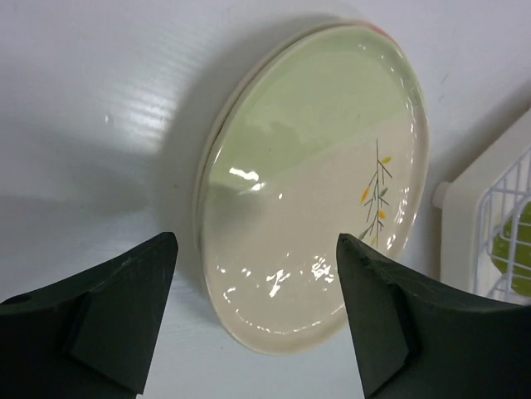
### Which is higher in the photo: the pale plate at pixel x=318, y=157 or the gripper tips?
the pale plate at pixel x=318, y=157

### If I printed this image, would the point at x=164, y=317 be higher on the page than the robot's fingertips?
no

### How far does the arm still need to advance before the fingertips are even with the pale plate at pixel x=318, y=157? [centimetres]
6.1

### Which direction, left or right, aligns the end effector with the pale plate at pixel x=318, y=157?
right

